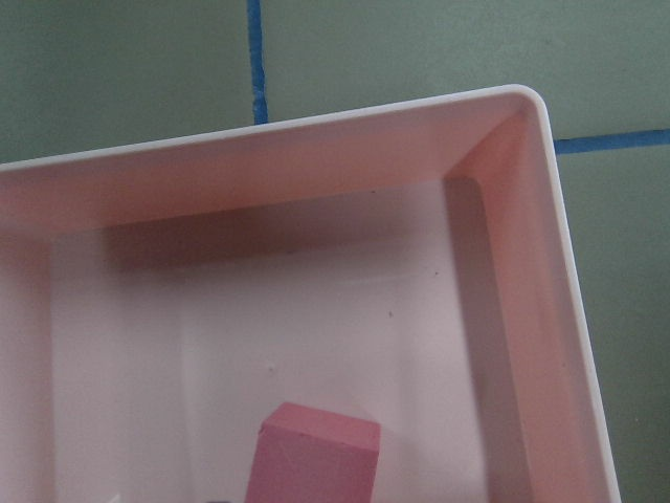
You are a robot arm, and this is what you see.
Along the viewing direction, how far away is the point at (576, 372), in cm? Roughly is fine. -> The camera is 21 cm from the point at (576, 372).
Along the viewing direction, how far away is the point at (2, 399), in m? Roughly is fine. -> That's 0.29 m.
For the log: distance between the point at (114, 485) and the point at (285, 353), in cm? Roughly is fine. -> They're about 14 cm apart.
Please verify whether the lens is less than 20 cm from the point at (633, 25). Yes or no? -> No.
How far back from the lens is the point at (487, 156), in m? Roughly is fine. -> That's 0.28 m.
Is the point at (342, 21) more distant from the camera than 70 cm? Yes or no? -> No.
